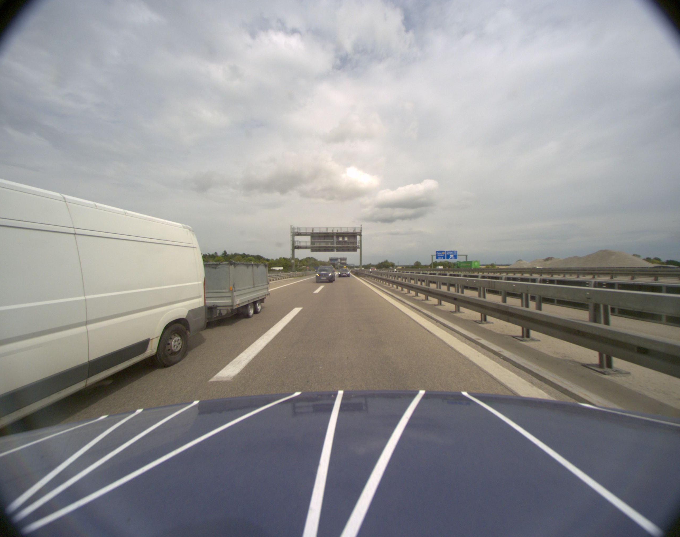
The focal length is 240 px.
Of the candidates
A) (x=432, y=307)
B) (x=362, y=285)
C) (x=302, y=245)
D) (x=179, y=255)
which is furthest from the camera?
(x=302, y=245)

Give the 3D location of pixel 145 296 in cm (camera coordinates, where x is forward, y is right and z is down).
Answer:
(343, -276, 39)

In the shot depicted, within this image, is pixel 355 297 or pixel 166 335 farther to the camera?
pixel 355 297

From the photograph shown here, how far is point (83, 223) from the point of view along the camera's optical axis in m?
2.78

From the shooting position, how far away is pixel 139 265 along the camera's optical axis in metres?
3.40

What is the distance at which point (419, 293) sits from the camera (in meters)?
9.39

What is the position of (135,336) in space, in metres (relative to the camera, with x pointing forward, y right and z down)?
(3.23, -2.73, 0.91)

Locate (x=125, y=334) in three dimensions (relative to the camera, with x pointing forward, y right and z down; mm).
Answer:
(3094, -2745, 842)

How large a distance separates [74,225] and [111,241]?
414 mm

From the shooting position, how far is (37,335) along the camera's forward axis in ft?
7.26

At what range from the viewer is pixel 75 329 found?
99.2 inches

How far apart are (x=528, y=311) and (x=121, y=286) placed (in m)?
11.1

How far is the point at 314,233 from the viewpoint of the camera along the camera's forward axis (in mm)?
53128

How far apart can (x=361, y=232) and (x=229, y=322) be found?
46.2 m

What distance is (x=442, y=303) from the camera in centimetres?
702

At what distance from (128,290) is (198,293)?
151 cm

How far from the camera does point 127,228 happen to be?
334cm

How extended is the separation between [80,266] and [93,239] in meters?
0.37

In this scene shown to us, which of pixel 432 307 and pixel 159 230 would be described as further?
pixel 432 307

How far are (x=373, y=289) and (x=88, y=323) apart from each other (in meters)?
16.0

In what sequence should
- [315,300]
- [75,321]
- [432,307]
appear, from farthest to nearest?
[315,300], [432,307], [75,321]

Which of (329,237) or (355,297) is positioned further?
(329,237)

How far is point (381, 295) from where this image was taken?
13836 mm
